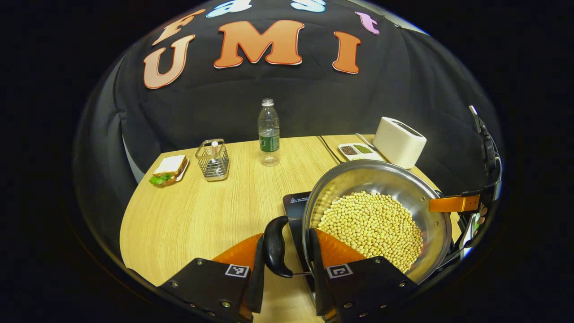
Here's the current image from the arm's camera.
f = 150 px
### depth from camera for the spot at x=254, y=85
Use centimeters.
The distance from the camera to the spot at x=254, y=85 is 51.1 cm.

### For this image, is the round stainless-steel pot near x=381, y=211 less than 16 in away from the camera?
yes

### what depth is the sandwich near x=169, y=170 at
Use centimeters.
Seen from the camera, the sandwich near x=169, y=170 lies at a depth of 34.1 cm.

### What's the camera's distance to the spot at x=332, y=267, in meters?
The camera is separated from the spot at x=332, y=267 by 0.067 m.

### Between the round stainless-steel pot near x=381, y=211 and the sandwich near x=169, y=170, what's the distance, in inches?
The Euclidean distance from the round stainless-steel pot near x=381, y=211 to the sandwich near x=169, y=170 measures 22.5 in.

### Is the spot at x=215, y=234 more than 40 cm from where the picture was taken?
no

